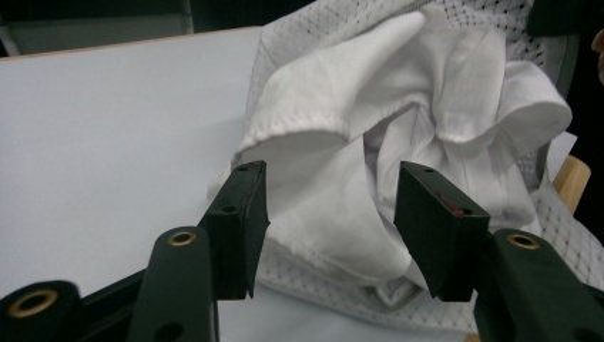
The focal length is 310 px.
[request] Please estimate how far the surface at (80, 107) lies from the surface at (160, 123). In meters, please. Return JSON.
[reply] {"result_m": 0.081}
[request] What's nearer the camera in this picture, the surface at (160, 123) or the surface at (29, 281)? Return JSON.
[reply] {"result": "surface at (29, 281)"}
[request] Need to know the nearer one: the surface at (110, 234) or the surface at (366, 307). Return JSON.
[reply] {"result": "surface at (366, 307)"}
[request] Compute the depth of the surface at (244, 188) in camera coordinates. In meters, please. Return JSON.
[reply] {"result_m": 0.084}
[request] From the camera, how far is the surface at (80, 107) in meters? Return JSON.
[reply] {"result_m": 0.290}
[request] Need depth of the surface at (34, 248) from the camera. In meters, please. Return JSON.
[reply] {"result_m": 0.172}
